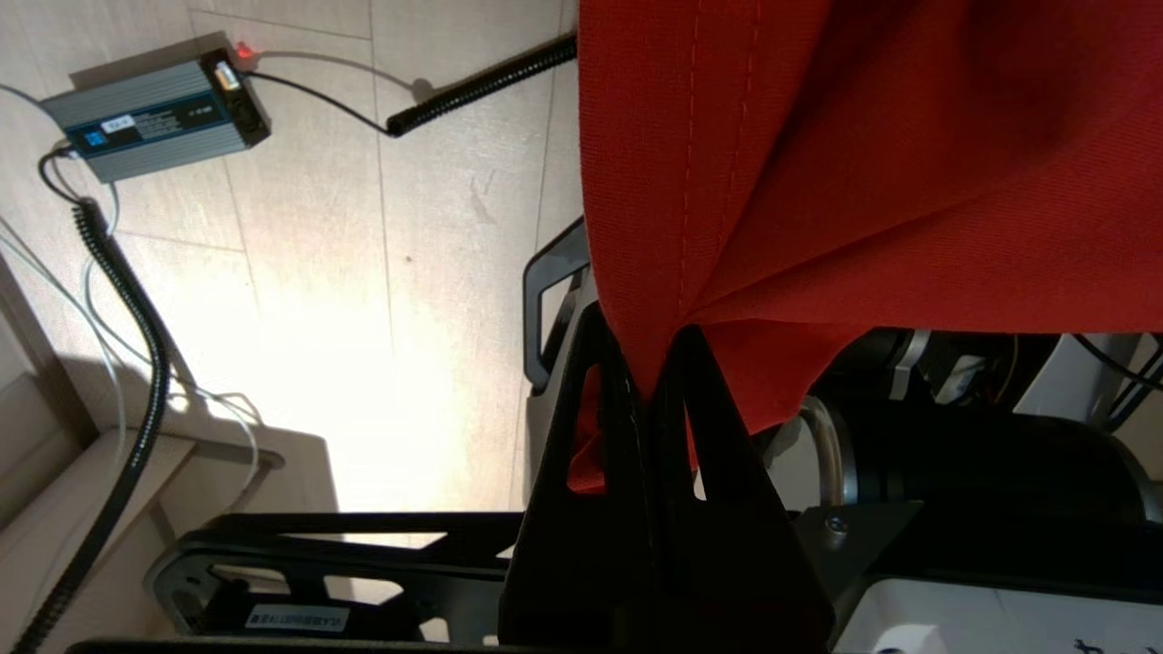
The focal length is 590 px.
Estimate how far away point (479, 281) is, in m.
0.846
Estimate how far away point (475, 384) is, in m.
0.979
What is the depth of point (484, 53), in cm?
66.1
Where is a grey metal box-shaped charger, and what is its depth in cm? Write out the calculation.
Position in the image: (154, 117)
Edges: (141, 75), (168, 168)
Size in pixels = √((168 - 141)² + (168 - 75)²) = 97 px
True size ≈ 11.7 cm
Distance = focal length · true size / size in pixels = 590 · 11.7 / 97 = 71.2 cm
